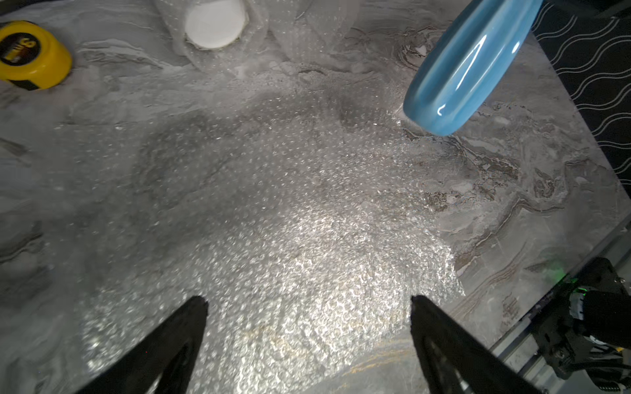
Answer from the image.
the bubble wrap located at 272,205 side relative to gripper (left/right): left
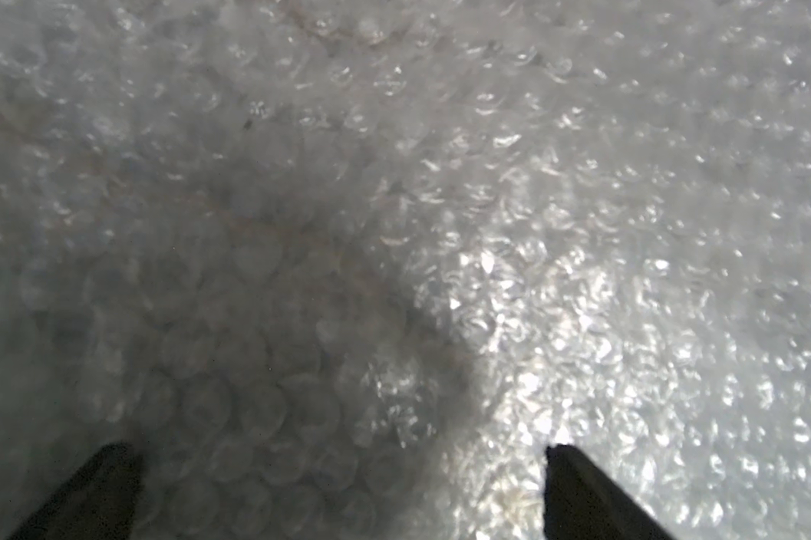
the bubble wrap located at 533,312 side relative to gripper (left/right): right
